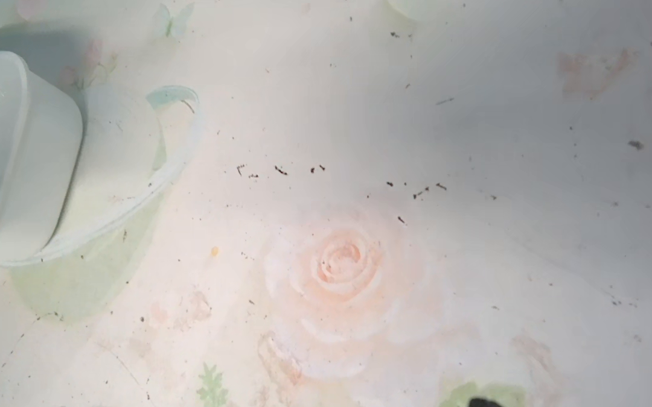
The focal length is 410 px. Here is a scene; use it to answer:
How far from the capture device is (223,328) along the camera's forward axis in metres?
0.256

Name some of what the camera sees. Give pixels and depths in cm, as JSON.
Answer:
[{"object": "white storage box", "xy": [49, 165], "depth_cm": 30.3}]

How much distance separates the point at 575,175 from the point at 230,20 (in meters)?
0.248

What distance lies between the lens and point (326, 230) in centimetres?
25.0

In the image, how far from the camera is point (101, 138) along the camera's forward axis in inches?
12.97

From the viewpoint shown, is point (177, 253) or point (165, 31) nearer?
point (177, 253)

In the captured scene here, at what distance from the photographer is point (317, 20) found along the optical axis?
11.25 inches

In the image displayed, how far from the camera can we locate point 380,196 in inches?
9.64

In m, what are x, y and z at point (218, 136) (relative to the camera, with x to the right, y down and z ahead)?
(-0.080, -0.046, 0.291)

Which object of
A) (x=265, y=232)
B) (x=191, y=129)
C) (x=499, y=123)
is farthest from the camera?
(x=191, y=129)

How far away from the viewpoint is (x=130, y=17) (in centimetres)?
35.5

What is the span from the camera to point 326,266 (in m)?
0.245

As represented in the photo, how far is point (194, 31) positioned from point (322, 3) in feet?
0.370

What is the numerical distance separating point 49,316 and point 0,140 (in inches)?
8.13

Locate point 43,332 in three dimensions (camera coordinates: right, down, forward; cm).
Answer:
(-23.3, 10.0, 30.5)

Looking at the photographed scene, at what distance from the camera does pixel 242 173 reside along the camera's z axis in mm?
277

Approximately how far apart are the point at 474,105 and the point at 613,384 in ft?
0.443

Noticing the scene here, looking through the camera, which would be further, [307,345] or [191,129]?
[191,129]
